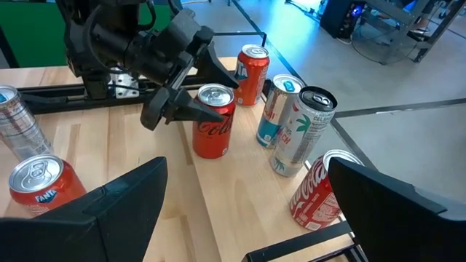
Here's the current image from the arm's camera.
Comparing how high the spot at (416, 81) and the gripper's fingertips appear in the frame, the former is higher.
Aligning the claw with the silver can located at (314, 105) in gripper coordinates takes 10.0 cm to the right and 2.6 cm down.
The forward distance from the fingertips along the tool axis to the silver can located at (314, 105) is 21.0 cm.
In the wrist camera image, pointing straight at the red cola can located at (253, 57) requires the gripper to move up.
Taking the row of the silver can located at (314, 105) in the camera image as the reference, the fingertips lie below it.
